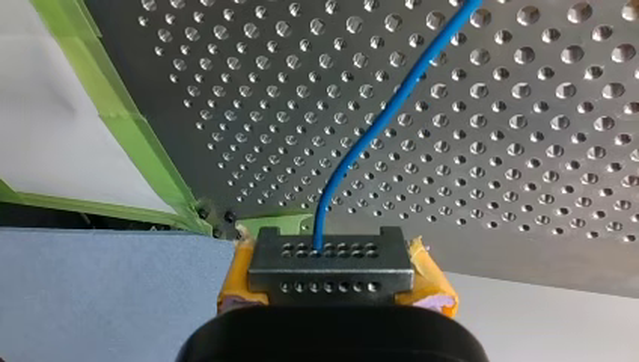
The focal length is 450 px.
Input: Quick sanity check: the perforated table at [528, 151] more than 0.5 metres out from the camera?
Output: no
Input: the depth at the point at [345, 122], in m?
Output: 0.286 metres
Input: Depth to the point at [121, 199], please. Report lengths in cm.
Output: 46.7 centimetres
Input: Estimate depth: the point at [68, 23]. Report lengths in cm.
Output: 29.5 centimetres
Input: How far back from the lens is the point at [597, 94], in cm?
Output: 22.0 centimetres
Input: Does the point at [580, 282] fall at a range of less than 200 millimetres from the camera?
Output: no
